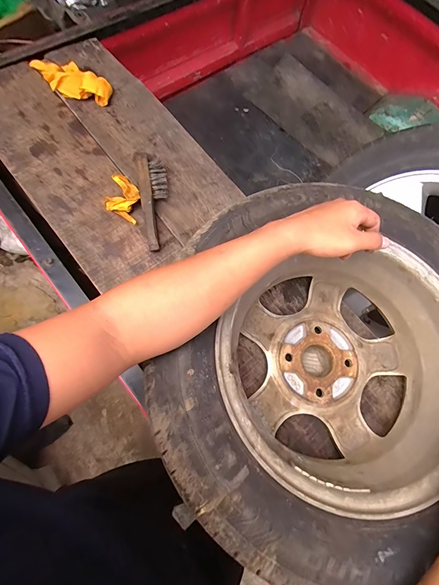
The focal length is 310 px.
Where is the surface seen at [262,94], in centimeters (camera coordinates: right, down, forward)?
(16.2, -73.5, 113.3)

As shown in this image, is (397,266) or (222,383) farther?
(397,266)

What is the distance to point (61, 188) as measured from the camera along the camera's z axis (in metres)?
0.579

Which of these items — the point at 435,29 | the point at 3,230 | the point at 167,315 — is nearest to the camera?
the point at 167,315

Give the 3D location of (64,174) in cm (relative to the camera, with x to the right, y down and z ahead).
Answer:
(-29.2, -22.3, 58.5)

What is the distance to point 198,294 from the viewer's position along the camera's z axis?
0.317 metres

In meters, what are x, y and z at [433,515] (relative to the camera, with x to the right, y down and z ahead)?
(0.235, 0.245, 0.340)

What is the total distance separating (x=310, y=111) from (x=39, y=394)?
49.05 inches

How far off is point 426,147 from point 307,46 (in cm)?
96.4

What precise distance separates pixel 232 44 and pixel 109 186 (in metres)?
0.942

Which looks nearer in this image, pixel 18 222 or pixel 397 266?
pixel 397 266

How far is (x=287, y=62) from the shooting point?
1.202m

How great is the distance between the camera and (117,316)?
30.6cm

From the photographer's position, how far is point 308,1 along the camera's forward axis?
118.6 centimetres

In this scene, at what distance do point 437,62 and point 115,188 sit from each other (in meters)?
1.251

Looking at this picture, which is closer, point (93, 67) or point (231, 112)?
point (93, 67)

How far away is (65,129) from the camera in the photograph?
62.8cm

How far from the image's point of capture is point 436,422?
16.37 inches

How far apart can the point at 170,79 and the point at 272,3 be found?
0.477 metres

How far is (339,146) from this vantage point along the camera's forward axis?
3.588 feet

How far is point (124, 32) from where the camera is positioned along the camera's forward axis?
2.728 ft

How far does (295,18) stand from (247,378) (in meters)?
1.465

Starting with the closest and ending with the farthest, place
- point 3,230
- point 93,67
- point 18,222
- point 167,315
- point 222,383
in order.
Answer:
1. point 167,315
2. point 222,383
3. point 18,222
4. point 93,67
5. point 3,230
